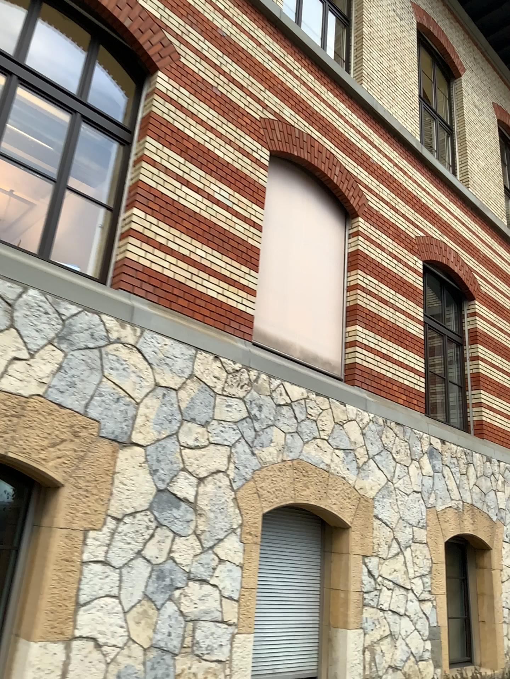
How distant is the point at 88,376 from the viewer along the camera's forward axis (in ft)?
13.7

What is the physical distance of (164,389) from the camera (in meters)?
4.64

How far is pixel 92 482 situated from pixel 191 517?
93 centimetres

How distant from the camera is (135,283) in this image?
4961mm

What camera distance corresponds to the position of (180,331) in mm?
4914

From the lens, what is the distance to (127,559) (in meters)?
4.10

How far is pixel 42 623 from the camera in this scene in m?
3.60

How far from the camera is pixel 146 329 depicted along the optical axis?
464 cm

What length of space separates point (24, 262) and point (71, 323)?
1.82 ft

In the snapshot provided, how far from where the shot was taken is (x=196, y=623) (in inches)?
173

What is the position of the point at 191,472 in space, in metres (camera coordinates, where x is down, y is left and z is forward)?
(1.15, 0.52, 4.65)

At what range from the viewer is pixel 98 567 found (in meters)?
3.93

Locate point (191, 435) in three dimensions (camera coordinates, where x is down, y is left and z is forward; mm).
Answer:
(861, 526, 4730)

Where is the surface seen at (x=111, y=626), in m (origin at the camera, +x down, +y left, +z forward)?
(2.03, 0.98, 3.89)
